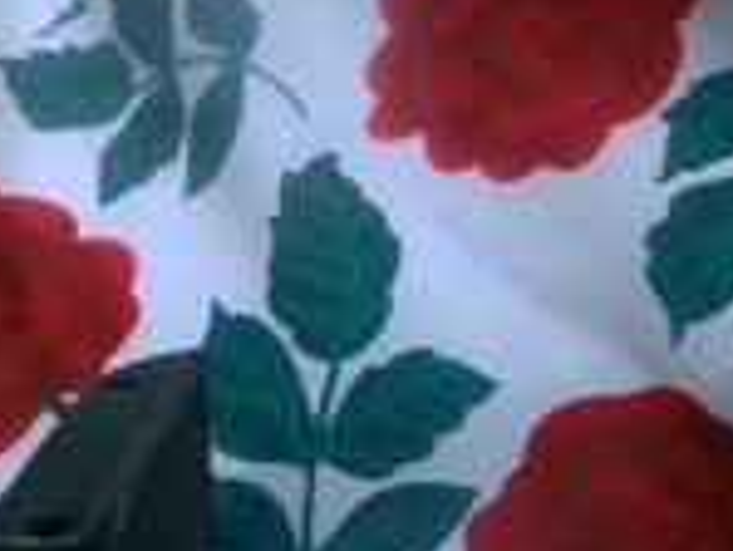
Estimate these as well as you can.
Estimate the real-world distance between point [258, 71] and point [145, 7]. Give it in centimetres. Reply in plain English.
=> roughly 1.5 cm
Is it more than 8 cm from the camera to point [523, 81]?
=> yes
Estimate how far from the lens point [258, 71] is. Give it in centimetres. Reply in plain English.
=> 13.0 cm.
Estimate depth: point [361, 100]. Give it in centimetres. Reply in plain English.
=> Its depth is about 12.9 cm.
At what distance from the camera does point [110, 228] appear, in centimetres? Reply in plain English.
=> That's 11.5 cm.
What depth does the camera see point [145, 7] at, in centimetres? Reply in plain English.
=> Roughly 13.1 cm.
